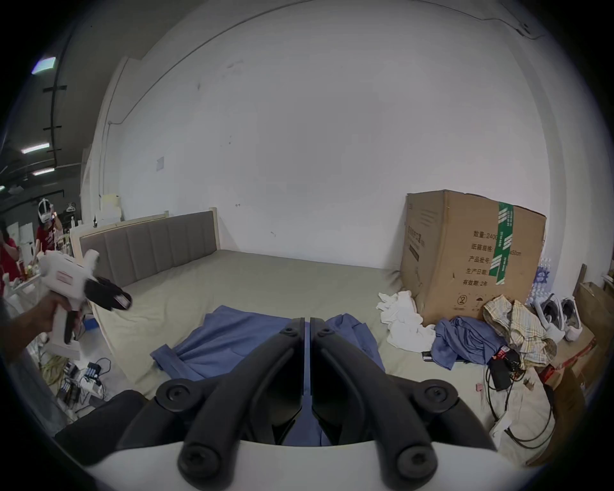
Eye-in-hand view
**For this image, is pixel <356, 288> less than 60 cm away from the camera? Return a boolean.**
False

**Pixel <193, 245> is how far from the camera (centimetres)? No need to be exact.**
127 cm.

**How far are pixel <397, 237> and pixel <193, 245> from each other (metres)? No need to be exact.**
1.50 m.

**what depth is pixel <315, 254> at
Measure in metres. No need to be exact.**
1.29 m.

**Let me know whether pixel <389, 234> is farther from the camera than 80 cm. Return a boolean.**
True

